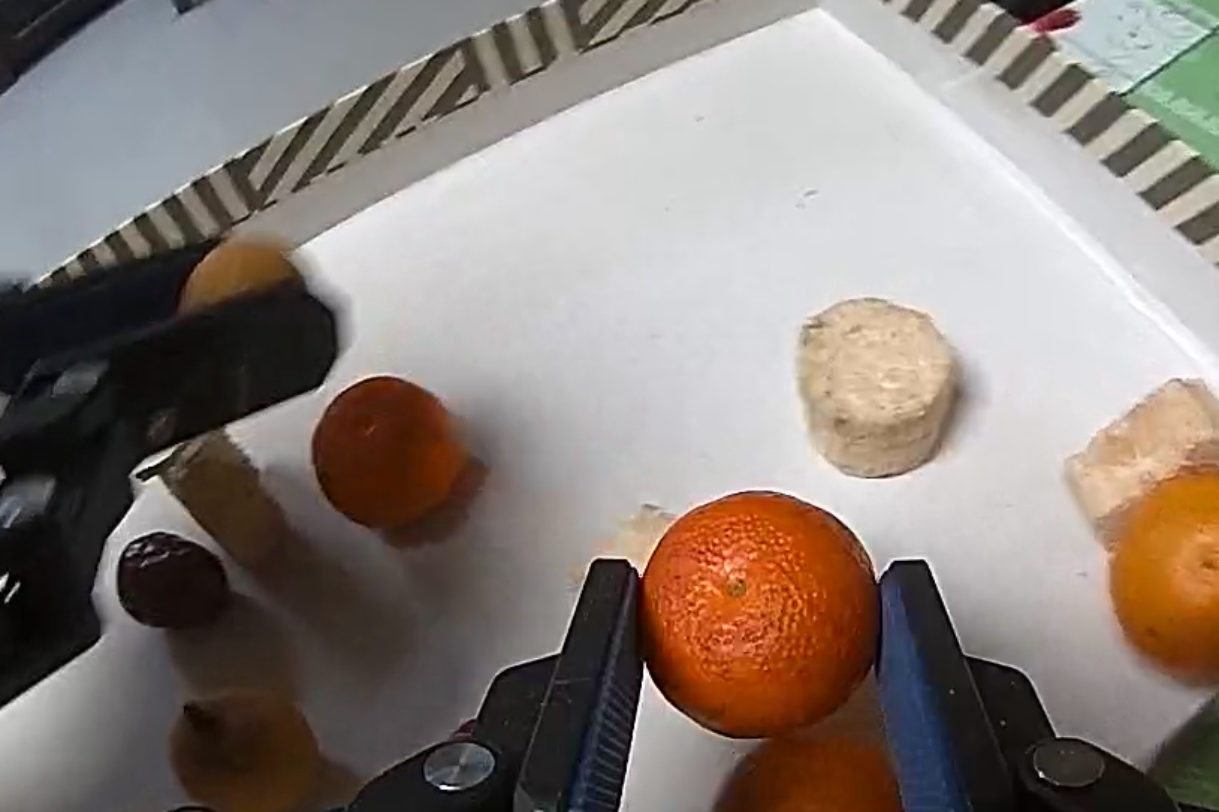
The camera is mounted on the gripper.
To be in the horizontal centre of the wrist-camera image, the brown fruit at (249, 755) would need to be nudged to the right.
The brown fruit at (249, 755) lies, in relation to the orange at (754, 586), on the left side of it in the image.
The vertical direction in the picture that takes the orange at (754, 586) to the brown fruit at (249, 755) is down.
